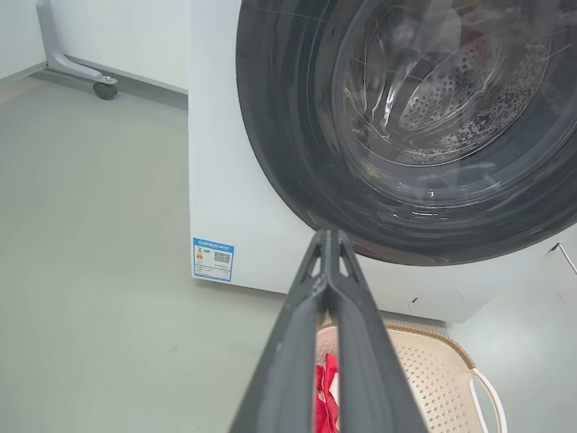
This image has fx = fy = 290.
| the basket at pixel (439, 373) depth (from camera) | 43.3 centimeters |
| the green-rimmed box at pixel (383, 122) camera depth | green-rimmed box not found |
